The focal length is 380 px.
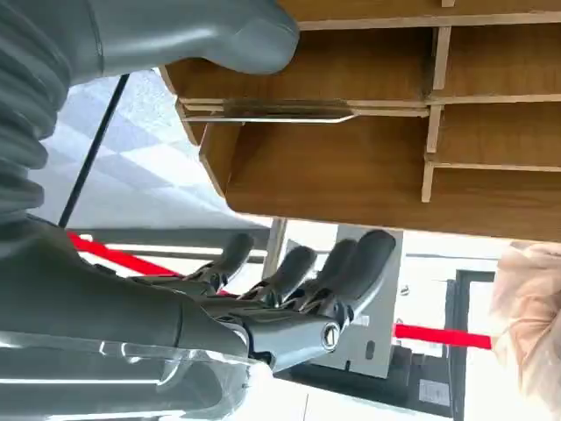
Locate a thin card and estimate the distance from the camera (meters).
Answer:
(277,110), 0.147 meters

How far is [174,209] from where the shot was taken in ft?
12.282

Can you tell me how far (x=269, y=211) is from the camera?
182 millimetres

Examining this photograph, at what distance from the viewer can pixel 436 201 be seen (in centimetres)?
16.0

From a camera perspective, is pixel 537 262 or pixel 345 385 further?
pixel 345 385

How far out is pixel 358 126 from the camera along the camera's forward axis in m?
0.184

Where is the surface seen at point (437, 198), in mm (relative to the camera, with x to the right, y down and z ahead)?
(68, -5, 160)

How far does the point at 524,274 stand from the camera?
0.719 meters

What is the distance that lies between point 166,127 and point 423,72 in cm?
227.1

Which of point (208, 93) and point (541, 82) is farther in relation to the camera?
point (208, 93)

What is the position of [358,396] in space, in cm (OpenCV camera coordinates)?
(20.2, 47.9, 95.8)

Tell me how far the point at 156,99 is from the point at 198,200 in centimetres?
148.8

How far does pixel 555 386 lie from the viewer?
62.1 centimetres

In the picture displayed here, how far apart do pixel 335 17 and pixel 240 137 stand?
96 mm

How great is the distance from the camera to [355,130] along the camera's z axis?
184 mm

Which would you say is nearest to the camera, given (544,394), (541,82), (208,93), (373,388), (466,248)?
(541,82)

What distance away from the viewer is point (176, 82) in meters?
0.156
